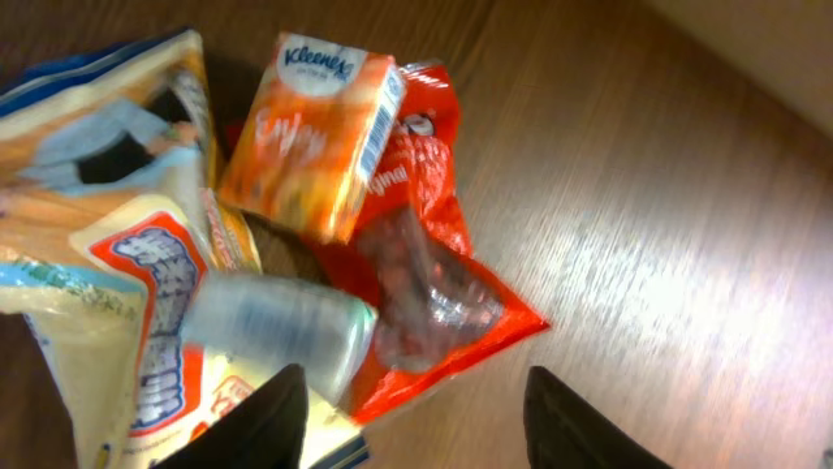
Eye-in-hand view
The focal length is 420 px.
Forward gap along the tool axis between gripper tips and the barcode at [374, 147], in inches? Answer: 4.1 in
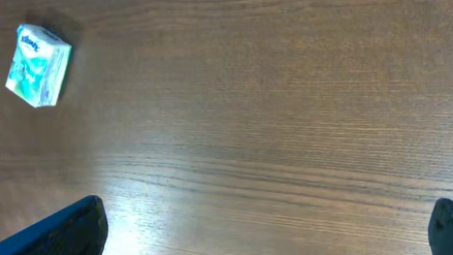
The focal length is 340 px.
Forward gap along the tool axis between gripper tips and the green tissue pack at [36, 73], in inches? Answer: 9.8 in
